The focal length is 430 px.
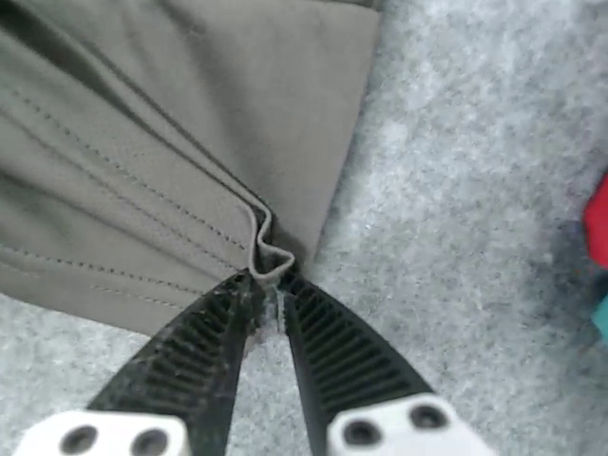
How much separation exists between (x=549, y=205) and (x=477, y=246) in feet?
0.081

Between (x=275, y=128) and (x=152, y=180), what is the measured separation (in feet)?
0.123

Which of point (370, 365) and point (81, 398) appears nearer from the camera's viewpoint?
point (370, 365)

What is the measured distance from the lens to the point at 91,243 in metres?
0.128

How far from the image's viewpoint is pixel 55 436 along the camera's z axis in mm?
71

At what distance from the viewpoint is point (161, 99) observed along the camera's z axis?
0.384ft

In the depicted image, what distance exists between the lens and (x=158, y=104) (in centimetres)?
11.8

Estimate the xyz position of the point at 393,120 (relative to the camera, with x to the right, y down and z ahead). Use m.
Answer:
(0.027, -0.029, 0.123)

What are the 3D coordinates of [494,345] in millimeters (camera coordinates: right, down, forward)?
(66, 41, 146)

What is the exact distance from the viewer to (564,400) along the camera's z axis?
0.506 ft

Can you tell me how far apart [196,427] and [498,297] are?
0.106m

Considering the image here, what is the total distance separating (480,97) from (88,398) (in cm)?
15.5

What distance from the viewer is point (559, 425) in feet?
0.516

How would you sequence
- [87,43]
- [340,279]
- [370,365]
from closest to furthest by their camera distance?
[370,365] < [87,43] < [340,279]

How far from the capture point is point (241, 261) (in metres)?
0.126

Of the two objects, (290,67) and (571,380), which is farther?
(571,380)

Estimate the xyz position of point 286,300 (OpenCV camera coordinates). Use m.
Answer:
(-0.003, 0.022, 0.119)

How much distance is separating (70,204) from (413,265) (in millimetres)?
104

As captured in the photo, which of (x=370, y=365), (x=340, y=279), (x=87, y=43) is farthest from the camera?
(x=340, y=279)

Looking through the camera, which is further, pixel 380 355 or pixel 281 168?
pixel 281 168

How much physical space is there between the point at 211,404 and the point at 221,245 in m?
0.051

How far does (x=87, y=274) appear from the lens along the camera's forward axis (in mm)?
130

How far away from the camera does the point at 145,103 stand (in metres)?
0.117
